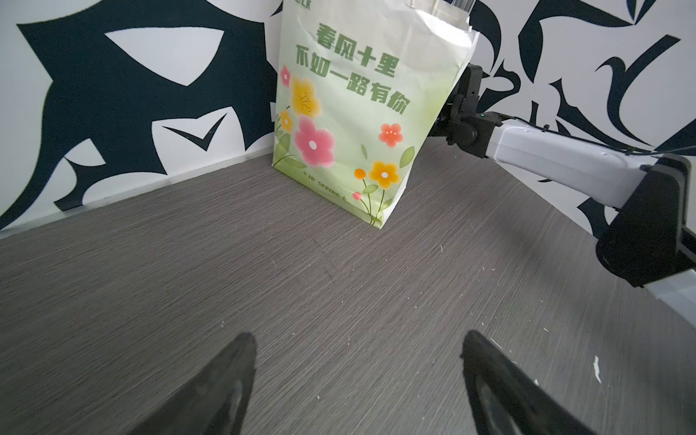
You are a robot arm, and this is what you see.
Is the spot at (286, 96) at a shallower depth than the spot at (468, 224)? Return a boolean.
true
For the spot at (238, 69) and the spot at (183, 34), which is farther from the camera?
the spot at (238, 69)
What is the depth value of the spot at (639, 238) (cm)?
around 27.7 centimetres
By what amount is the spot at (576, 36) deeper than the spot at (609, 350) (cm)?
around 11.5 centimetres
